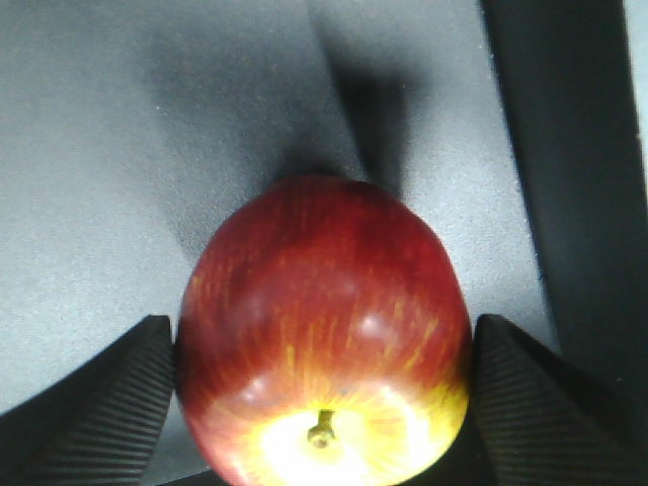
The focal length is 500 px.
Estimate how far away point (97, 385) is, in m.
0.083
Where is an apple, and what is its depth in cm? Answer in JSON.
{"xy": [322, 344], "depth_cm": 9.2}
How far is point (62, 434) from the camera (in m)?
0.069
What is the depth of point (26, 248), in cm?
17.1
